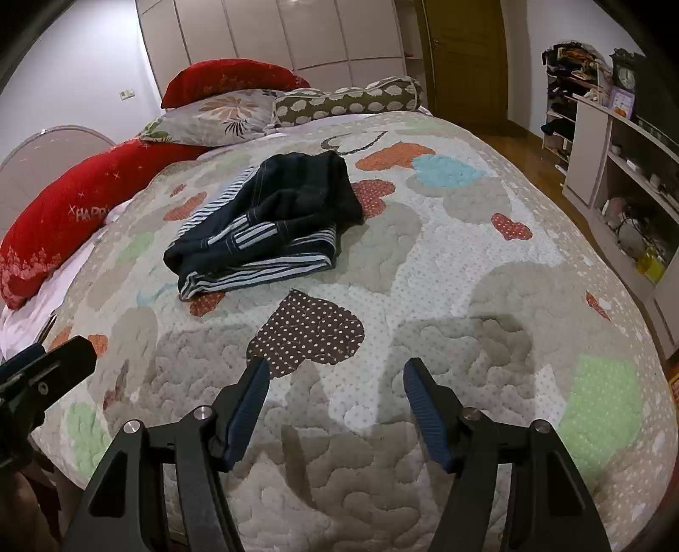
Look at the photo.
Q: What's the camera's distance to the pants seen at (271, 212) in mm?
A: Approximately 203 mm.
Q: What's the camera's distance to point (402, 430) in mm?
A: Approximately 117 mm.
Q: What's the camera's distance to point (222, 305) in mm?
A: Approximately 207 mm.
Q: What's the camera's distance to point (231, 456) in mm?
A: Approximately 63 mm.
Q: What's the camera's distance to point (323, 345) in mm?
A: Approximately 163 mm.
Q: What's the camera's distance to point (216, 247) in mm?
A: Approximately 197 mm.
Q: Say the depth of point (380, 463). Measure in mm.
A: Approximately 109 mm.
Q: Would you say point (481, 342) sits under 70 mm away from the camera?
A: No.
